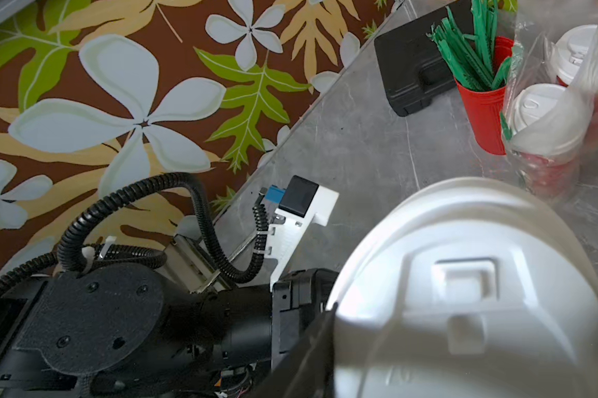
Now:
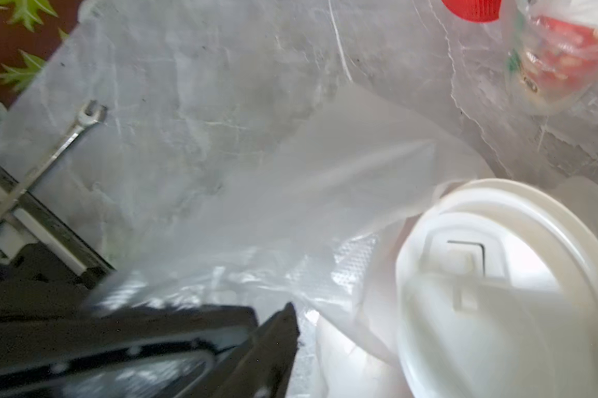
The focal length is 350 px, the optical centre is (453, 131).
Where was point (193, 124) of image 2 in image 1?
[324, 225]
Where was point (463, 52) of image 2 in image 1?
[491, 174]
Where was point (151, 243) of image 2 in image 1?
hidden
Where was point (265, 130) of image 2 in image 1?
[367, 227]
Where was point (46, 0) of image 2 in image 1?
[246, 155]
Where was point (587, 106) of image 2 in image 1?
[574, 205]
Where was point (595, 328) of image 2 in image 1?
moved
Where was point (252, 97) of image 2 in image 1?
[361, 207]
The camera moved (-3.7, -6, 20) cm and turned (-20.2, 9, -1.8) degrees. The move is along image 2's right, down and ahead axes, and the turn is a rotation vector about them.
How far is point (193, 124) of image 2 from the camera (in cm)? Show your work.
In image 1: (324, 225)
Lens distortion: small, but non-square pixels can throw off triangulation
Depth ≈ 37.9 cm
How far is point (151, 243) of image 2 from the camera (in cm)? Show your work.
In image 1: hidden, so can't triangulate
Depth ≈ 35.2 cm
